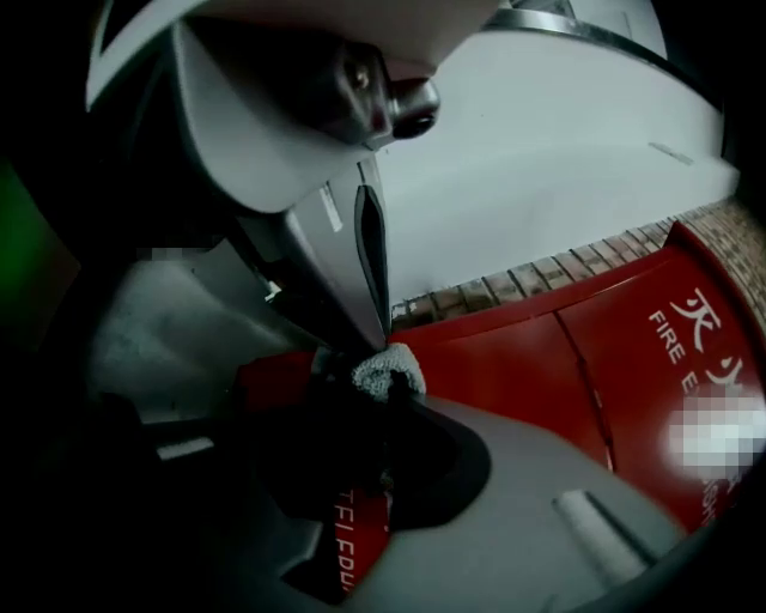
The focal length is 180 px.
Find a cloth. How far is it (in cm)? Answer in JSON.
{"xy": [389, 370], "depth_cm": 8.2}
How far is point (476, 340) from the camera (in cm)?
11.5
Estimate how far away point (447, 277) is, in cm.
38.5
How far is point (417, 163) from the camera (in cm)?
24.7
